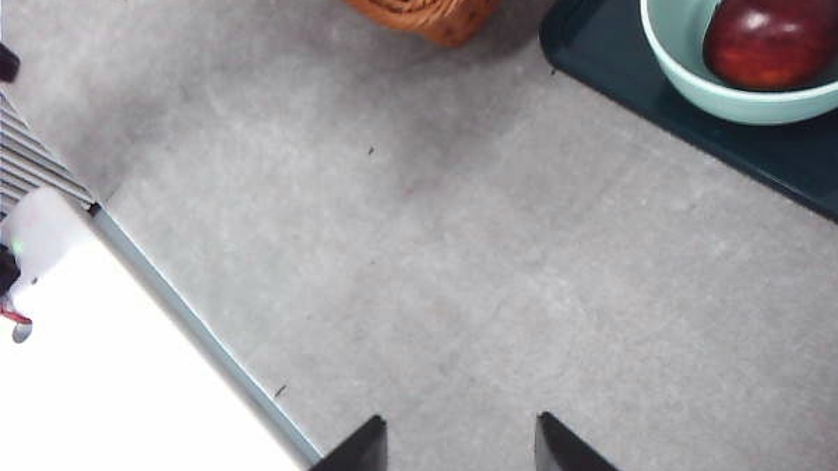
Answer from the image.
Should the gripper go up or down in the frame to retreat from the plum? Answer: Down.
Would reaching the bowl at [685, 49] require the gripper fingertips to move farther than 42cm in a straight line? Yes or no? Answer: No.
If we want the gripper closer to the plum, do we nudge it right or left? Answer: Right.
